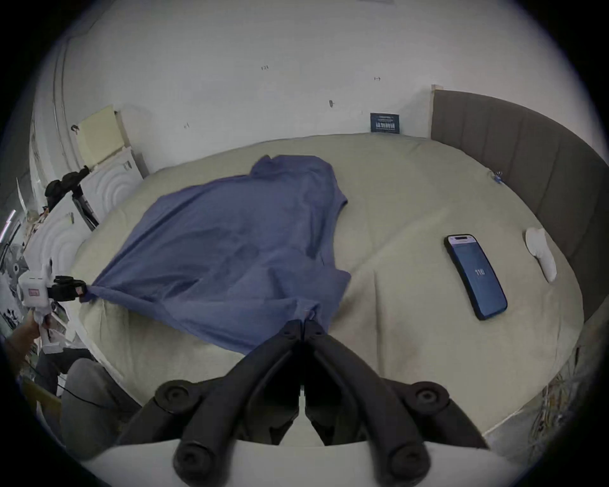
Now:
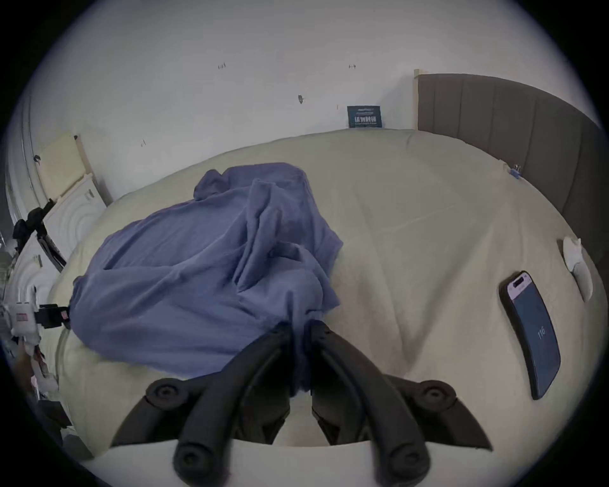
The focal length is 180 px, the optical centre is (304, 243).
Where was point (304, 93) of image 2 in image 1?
[335, 99]
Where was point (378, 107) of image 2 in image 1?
[397, 116]
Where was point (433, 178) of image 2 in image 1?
[420, 176]
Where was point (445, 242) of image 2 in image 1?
[411, 209]
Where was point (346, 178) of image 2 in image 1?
[359, 171]
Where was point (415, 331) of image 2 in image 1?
[383, 242]
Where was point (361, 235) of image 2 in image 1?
[361, 201]
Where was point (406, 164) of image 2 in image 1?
[403, 165]
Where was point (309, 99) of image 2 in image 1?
[338, 104]
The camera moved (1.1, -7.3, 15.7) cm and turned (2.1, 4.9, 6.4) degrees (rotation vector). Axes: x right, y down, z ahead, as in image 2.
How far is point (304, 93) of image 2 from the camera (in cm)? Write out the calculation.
In image 1: (335, 99)
Lens distortion: too large to triangulate
Depth by eye ≈ 66.3 cm
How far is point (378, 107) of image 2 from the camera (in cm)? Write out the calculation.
In image 1: (397, 116)
Lens distortion: too large to triangulate
Depth by eye ≈ 69.7 cm
